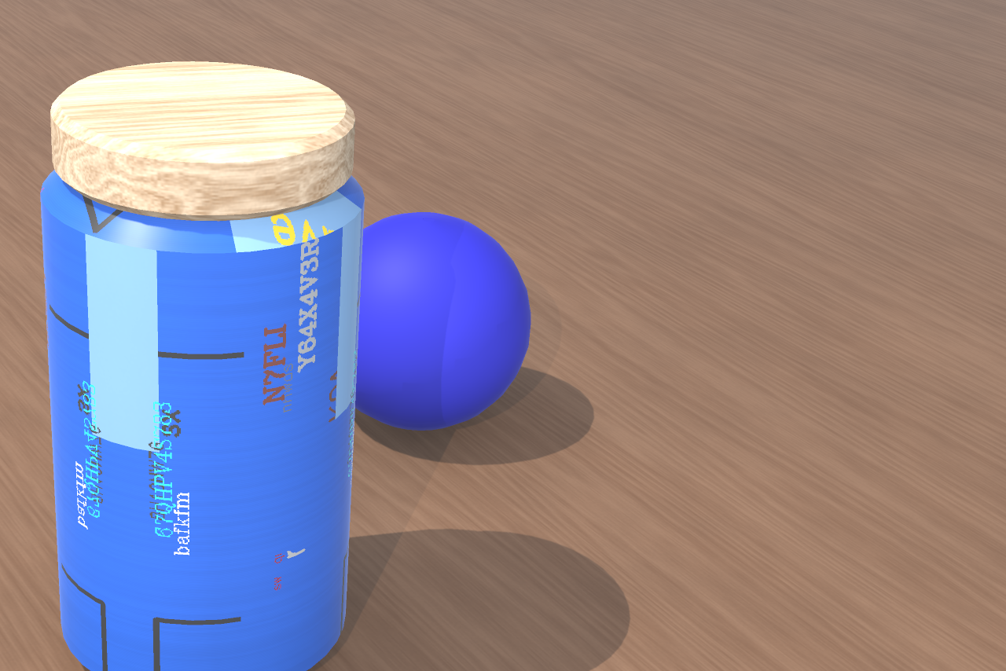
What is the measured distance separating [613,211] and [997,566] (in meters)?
0.273

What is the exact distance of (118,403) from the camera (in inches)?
13.21

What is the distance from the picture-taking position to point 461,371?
0.466 m

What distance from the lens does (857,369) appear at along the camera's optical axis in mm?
563

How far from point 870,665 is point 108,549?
19.2 centimetres

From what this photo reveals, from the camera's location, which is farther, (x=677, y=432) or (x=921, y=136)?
(x=921, y=136)

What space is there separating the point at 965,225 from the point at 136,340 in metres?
0.468

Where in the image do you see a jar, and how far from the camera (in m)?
[202, 364], 0.329 m

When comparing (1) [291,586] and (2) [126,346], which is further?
(1) [291,586]

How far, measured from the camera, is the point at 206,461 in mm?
339

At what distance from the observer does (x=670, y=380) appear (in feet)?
1.784

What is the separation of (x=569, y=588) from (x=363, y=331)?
0.316 feet

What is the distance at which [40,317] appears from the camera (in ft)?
1.802

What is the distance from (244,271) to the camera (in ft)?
1.058

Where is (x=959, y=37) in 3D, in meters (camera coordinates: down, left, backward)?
(-0.186, -0.285, -1.004)

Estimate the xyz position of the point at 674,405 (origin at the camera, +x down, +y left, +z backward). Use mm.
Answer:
(23, -56, -528)

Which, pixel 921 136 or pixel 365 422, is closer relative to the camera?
pixel 365 422

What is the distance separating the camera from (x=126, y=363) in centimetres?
33.1
